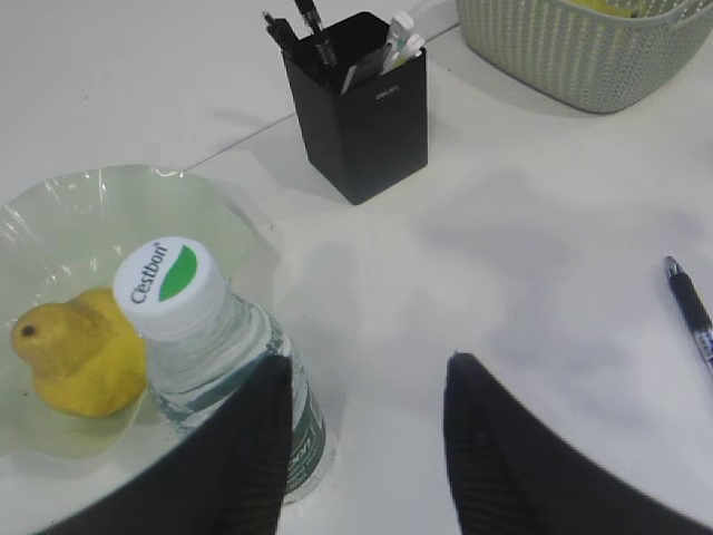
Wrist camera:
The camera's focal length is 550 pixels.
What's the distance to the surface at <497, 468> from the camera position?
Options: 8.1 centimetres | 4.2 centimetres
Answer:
8.1 centimetres
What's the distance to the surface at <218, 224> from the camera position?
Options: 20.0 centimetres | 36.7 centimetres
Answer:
36.7 centimetres
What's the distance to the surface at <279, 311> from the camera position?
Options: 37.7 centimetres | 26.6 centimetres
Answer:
37.7 centimetres
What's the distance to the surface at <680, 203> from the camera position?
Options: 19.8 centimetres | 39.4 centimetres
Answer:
39.4 centimetres
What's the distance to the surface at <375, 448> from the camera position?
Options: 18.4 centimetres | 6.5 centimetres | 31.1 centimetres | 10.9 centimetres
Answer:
31.1 centimetres
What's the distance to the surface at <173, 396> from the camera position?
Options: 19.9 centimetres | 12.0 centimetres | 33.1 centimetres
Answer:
19.9 centimetres
